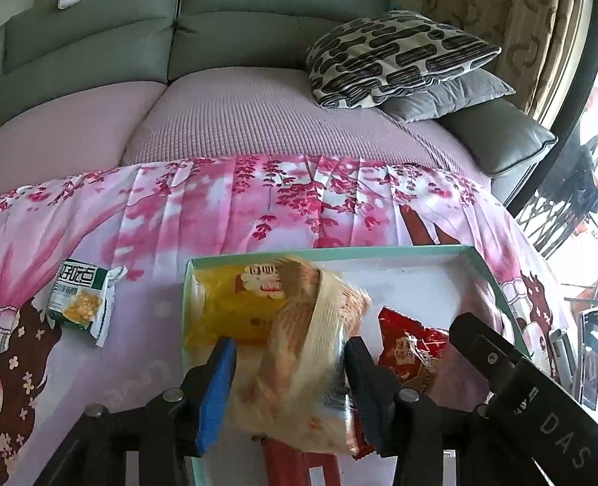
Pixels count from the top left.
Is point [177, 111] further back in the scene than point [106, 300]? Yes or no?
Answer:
Yes
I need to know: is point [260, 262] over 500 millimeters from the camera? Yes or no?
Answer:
No
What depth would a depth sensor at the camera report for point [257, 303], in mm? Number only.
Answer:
158
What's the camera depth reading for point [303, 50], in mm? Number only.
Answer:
718
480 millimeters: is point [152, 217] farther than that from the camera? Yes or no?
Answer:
No
